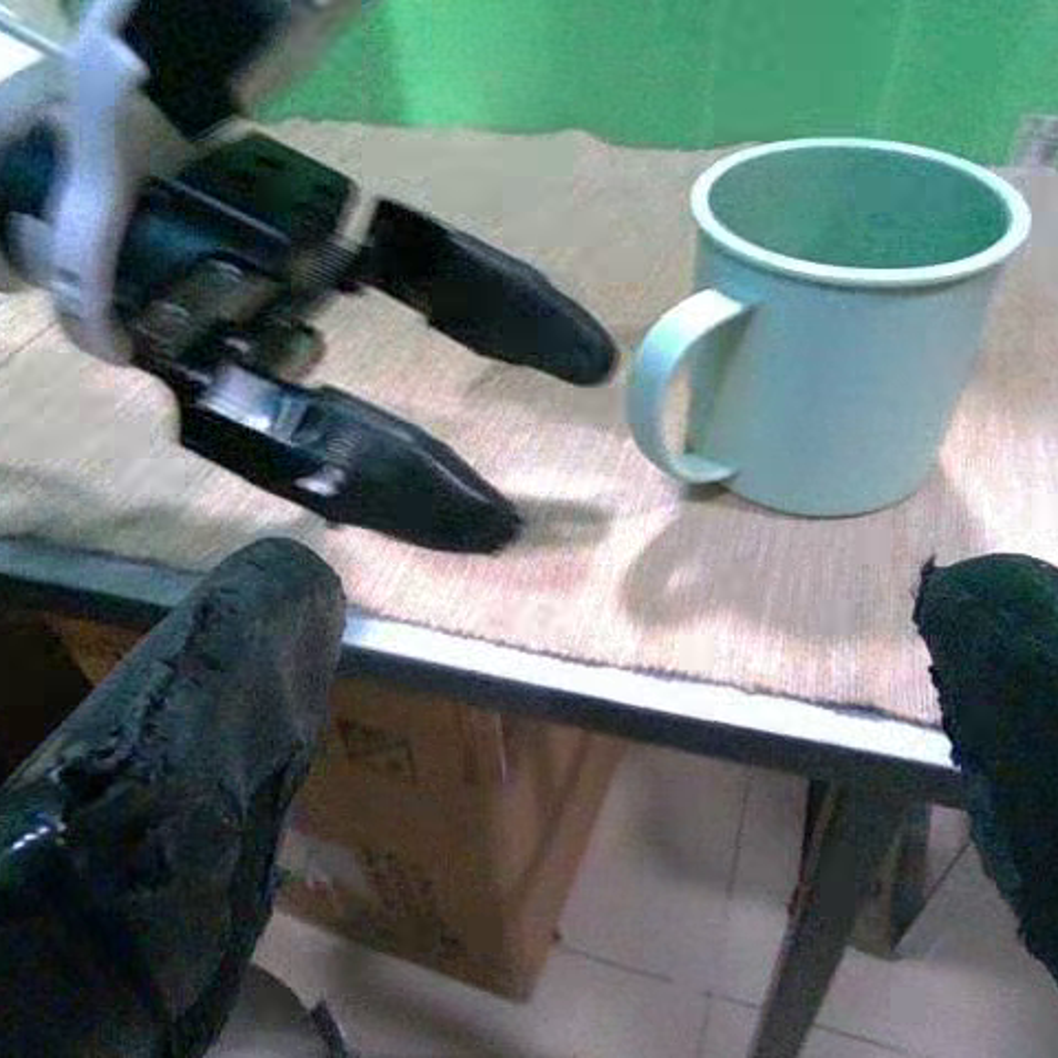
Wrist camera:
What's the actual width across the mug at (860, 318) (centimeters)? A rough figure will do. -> 8 centimeters.
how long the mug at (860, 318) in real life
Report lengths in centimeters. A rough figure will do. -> 11 centimeters.
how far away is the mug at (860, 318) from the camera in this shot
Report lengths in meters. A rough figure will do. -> 0.21 meters.
